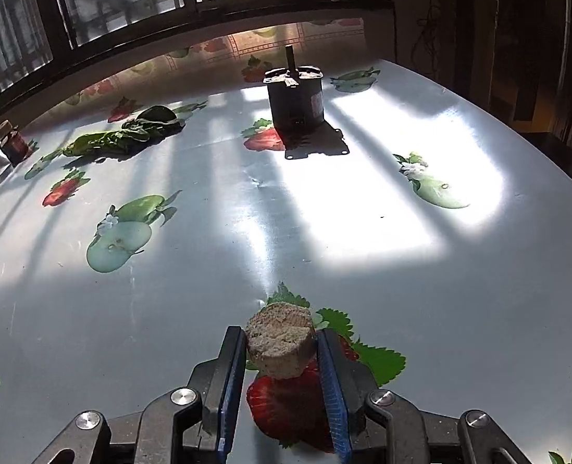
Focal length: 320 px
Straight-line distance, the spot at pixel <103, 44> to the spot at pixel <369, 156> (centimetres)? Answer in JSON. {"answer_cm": 133.2}
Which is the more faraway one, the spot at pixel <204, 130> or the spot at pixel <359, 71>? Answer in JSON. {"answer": "spot at pixel <359, 71>"}
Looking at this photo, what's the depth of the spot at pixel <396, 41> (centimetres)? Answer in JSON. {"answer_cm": 107.4}
